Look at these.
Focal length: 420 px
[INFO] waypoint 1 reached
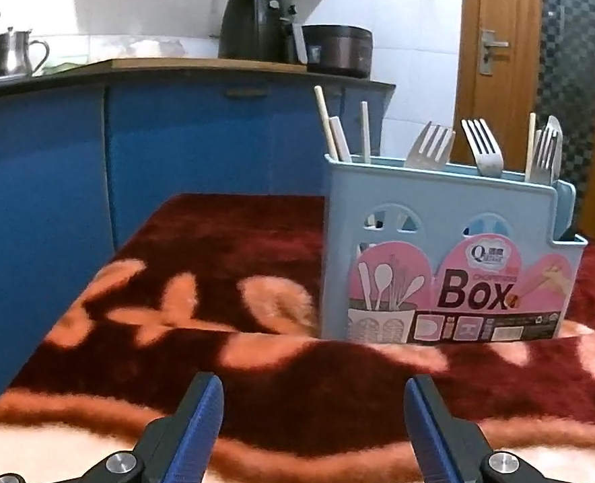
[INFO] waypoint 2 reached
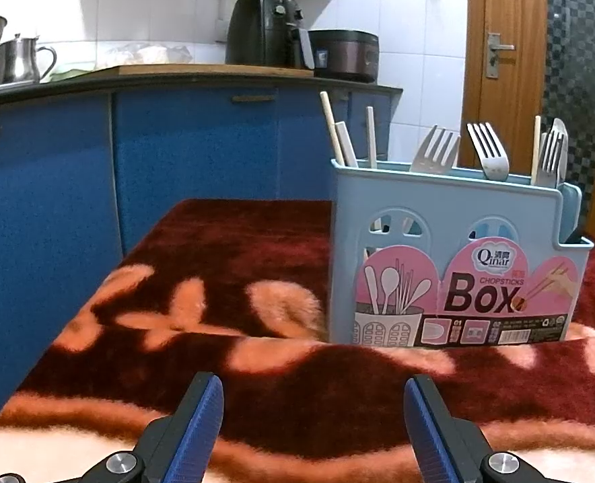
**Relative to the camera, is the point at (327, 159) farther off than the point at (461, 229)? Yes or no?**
yes

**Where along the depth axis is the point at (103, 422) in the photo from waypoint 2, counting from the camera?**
18.4 centimeters

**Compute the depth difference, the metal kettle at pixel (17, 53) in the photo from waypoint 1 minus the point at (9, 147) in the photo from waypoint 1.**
25.9 centimeters

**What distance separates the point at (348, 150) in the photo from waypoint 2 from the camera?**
27.9 centimeters

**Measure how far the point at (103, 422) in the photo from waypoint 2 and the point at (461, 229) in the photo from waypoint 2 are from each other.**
22.8 centimeters

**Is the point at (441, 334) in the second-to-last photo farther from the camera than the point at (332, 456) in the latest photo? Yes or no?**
yes

